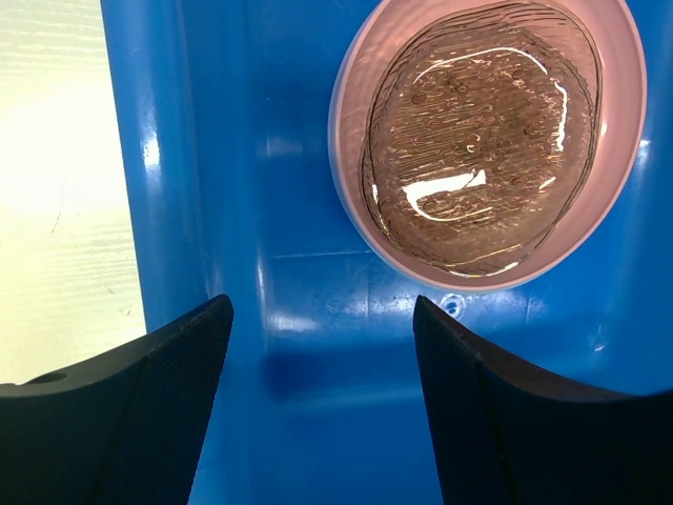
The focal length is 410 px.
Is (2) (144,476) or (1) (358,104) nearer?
(2) (144,476)

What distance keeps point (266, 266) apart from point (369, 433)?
0.152 m

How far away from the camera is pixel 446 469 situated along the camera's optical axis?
0.099 metres

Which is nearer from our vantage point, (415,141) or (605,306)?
(415,141)

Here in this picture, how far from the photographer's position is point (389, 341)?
0.319m

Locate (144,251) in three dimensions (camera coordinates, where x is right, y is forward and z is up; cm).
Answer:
(-6.1, 13.1, 0.1)

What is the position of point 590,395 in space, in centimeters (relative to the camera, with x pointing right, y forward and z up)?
(4.0, 6.4, -2.2)

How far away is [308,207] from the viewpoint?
27.8 centimetres

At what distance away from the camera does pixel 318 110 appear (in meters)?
0.261

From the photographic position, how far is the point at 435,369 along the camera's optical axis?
112mm

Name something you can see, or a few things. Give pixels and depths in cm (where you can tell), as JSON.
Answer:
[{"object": "pink plate", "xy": [347, 126], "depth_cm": 22.8}, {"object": "clear ribbed dish", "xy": [484, 138]}]

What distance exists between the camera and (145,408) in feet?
0.271

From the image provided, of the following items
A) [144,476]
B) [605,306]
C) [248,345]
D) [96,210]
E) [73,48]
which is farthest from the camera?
[605,306]

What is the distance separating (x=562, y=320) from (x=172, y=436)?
34.4 cm

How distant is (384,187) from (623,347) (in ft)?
0.883

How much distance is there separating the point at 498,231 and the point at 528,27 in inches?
4.90

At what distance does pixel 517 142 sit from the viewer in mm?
266

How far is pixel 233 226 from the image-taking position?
0.877 feet
